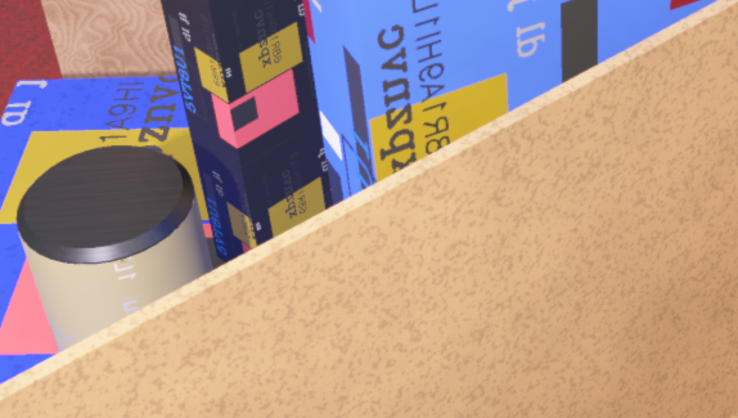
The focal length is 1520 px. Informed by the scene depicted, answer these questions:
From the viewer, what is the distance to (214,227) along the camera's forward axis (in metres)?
0.744

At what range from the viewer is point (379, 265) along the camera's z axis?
1.499 feet

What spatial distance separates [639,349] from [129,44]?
0.516 m

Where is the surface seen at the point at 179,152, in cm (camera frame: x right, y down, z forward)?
(-10.3, -3.1, 82.9)

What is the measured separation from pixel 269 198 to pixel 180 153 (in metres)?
0.136

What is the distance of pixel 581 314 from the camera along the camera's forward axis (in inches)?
21.11

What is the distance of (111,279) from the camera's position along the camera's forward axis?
0.611m

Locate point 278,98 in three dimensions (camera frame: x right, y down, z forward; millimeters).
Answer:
(-40, -49, 681)

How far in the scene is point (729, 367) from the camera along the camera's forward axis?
0.622 metres

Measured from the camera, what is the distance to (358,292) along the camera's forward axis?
0.457m

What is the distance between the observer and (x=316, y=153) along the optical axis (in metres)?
0.715

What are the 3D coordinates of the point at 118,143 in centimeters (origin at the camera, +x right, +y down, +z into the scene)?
(-13.8, -3.6, 84.0)

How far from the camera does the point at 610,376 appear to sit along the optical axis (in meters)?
0.569

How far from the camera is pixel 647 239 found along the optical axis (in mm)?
537
